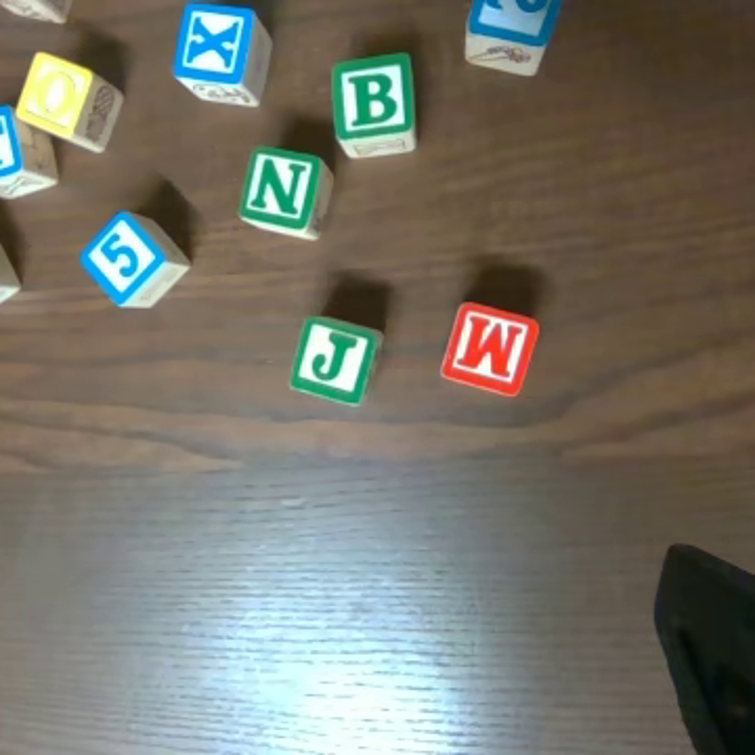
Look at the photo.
the green picture cube at <338, 344> width across	2.9 cm
